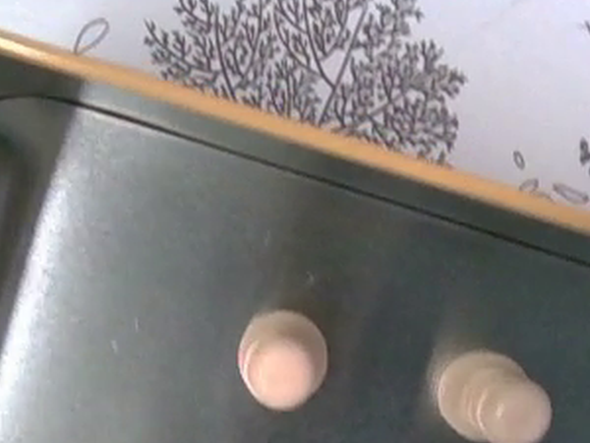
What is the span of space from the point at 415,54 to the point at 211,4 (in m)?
0.039

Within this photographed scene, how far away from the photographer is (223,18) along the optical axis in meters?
0.162

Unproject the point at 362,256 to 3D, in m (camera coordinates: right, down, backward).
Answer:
(0.013, 0.007, -0.155)

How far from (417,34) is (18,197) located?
79 millimetres

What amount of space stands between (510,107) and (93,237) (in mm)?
81

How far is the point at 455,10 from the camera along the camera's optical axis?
16.2 centimetres

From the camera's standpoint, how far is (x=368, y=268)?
15.5cm

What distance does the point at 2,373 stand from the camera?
0.154 meters

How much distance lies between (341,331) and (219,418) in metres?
0.028

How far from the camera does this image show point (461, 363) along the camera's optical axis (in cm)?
15.2

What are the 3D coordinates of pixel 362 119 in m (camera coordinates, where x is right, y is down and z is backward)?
(0.013, -0.019, -0.161)

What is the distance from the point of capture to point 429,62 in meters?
0.162

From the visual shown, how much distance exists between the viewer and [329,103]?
0.161 m

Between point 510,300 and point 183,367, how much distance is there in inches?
2.43

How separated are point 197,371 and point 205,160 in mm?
38

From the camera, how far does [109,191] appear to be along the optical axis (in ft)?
0.511

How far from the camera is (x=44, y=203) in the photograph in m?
0.155

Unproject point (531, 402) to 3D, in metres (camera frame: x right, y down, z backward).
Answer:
(0.036, 0.028, -0.127)
